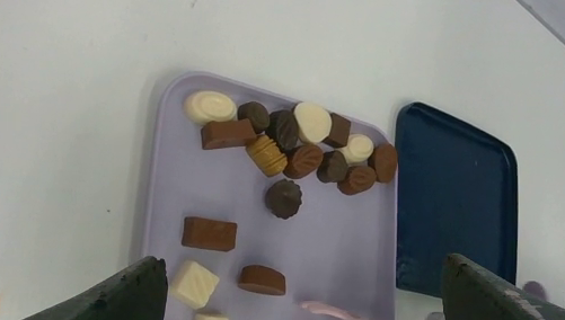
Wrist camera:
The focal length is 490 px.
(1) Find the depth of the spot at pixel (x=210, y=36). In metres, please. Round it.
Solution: 0.38 m
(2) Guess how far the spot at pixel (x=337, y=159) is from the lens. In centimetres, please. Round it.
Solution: 40 cm
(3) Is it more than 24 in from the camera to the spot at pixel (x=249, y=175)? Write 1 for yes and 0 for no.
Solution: 0
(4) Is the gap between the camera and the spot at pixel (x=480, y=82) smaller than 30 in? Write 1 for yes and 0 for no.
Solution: 1
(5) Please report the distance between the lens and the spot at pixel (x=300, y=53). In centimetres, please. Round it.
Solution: 43 cm
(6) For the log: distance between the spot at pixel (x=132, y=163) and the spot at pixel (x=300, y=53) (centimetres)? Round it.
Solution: 18 cm
